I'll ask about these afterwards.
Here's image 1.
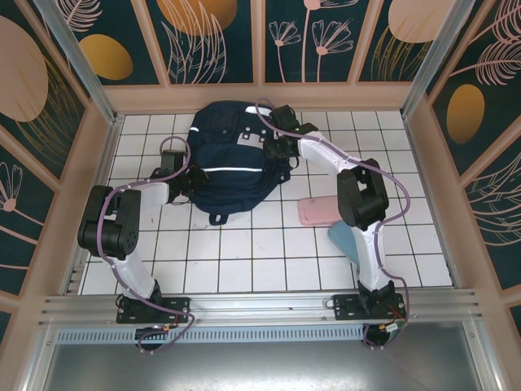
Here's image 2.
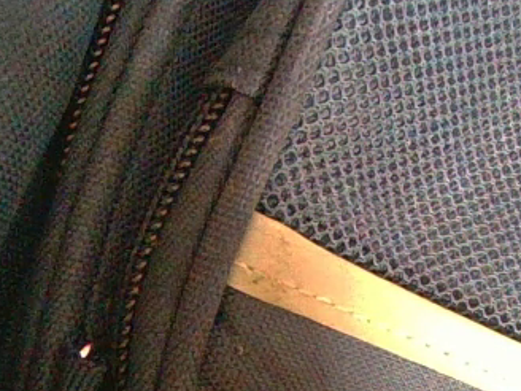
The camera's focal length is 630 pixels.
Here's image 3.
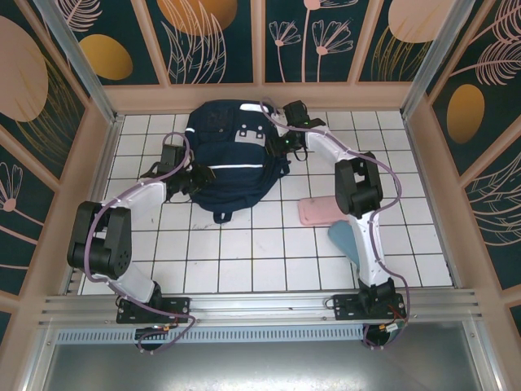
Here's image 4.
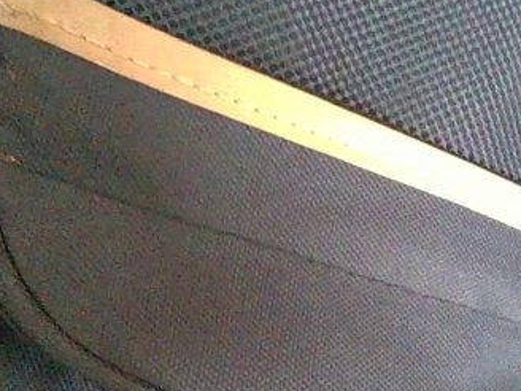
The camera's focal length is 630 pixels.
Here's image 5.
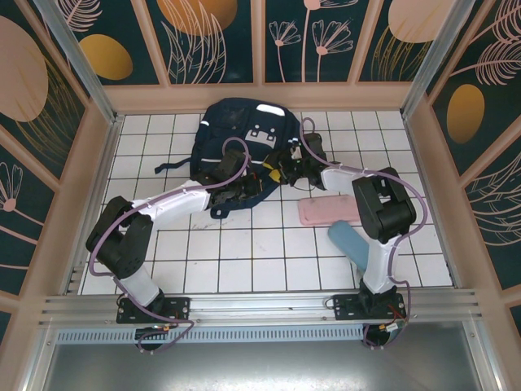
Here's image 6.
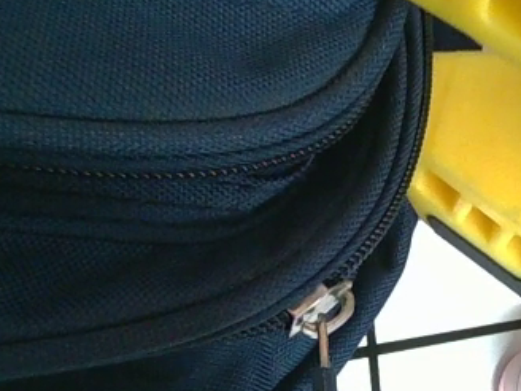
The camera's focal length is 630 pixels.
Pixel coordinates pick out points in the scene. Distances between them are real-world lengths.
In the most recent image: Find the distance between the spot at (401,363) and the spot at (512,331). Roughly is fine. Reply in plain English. As the crow flies, the spot at (401,363) to the spot at (512,331) is 2 inches.
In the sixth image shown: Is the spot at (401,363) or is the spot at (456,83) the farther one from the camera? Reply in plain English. Comparing the spot at (456,83) and the spot at (401,363), the more distant object is the spot at (401,363).
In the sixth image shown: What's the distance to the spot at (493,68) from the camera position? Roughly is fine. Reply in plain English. The spot at (493,68) lies at roughly 5 inches from the camera.
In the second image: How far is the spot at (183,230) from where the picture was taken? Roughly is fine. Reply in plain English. The spot at (183,230) lies at roughly 3 inches from the camera.
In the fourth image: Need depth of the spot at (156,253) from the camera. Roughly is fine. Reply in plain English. The spot at (156,253) sits 4 inches from the camera.
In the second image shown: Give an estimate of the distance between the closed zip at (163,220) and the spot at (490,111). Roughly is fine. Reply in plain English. The estimated distance from the spot at (490,111) to the closed zip at (163,220) is 2 inches.
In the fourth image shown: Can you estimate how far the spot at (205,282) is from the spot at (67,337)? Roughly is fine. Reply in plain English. distance from the spot at (67,337) to the spot at (205,282) is roughly 1 inch
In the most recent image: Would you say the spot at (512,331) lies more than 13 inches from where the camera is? No.
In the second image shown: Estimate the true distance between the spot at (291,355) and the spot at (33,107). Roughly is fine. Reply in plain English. The distance separating the spot at (291,355) and the spot at (33,107) is roughly 2 inches.
